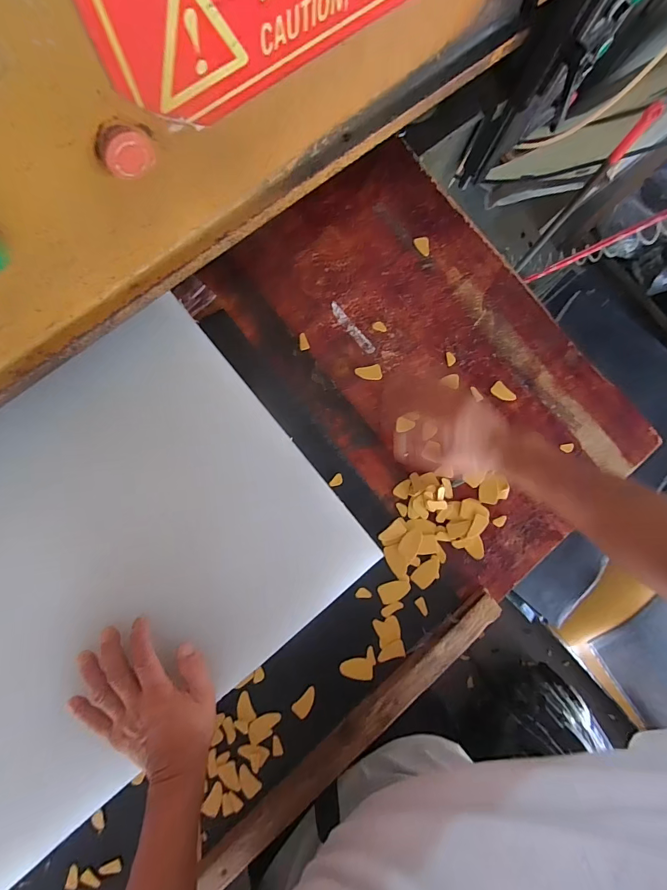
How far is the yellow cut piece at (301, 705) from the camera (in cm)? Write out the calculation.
Edges: (314, 688), (292, 712)
True size ≈ 4.2 cm
Size in pixels = √((314 - 292)² + (712 - 688)²) = 33 px
Focal length ≈ 380 px
Depth = focal length × true size / size in pixels = 380 × 4.2 / 33 = 48.4 cm
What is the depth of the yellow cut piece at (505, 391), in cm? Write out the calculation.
Edges: (495, 382), (515, 400)
True size ≈ 4.0 cm
Size in pixels = √((515 - 495)² + (400 - 382)²) = 27 px
Depth = focal length × true size / size in pixels = 380 × 4.0 / 27 = 56.3 cm
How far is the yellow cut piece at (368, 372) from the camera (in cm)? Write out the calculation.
Edges: (354, 374), (381, 369)
True size ≈ 3.8 cm
Size in pixels = √((381 - 354)² + (374 - 369)²) = 27 px
Depth = focal length × true size / size in pixels = 380 × 3.8 / 27 = 53.5 cm
